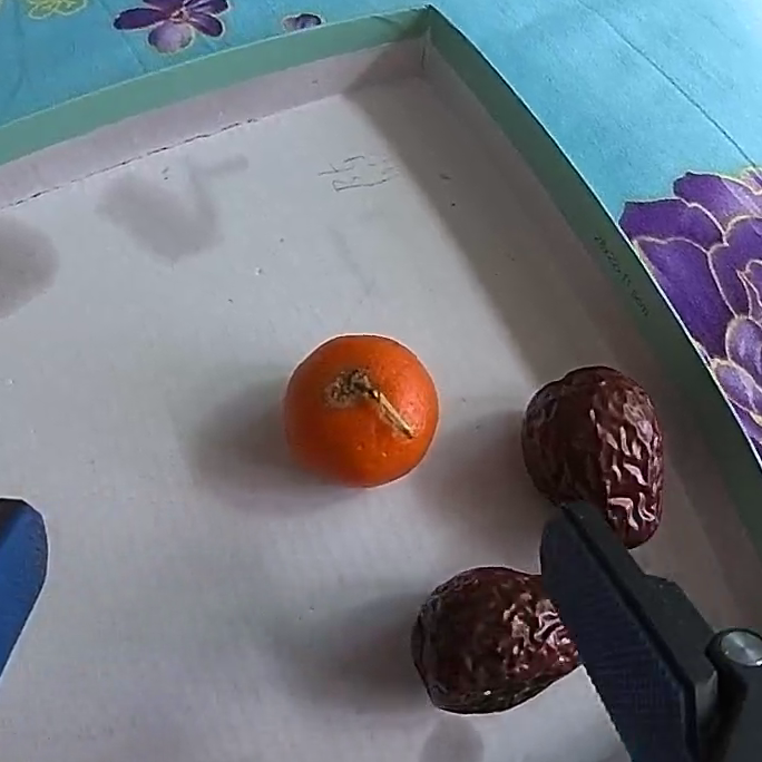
range to the tray = 19.8 cm
the small orange at pixel (x=362, y=409) width (real) = 3.5 cm
the wrinkled dark-brown fruit at pixel (x=492, y=645)/the wrinkled dark date at pixel (x=592, y=433) closer to camera = the wrinkled dark-brown fruit
